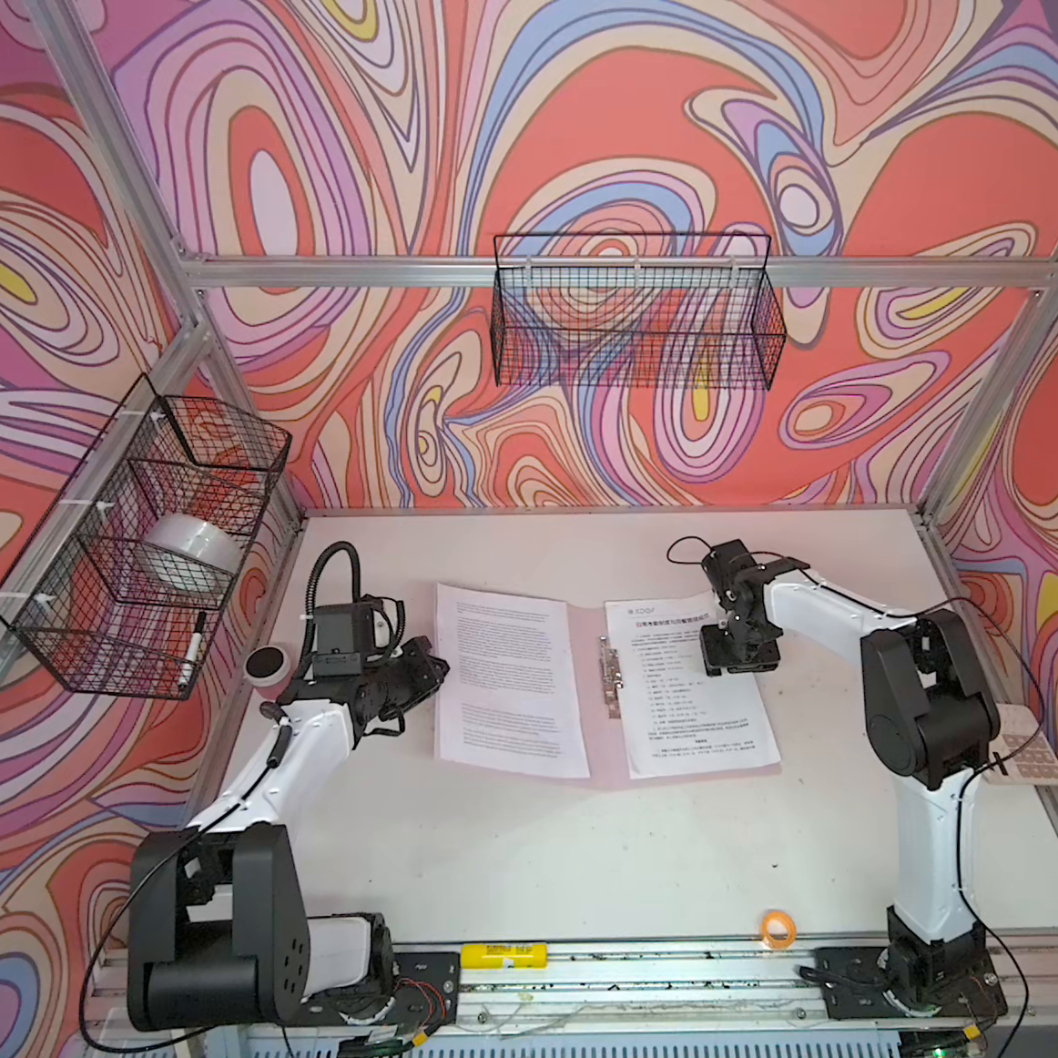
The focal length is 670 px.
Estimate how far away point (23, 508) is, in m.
0.661
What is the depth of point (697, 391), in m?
1.110
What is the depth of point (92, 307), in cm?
77.2
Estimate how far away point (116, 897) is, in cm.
78.6
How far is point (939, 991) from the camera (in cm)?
68.2
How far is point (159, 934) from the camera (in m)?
0.417
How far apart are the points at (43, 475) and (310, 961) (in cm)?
56.7
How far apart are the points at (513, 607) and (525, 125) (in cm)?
64.8
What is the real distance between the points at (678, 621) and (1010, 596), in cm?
52.5
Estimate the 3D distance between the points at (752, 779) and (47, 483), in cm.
89.2
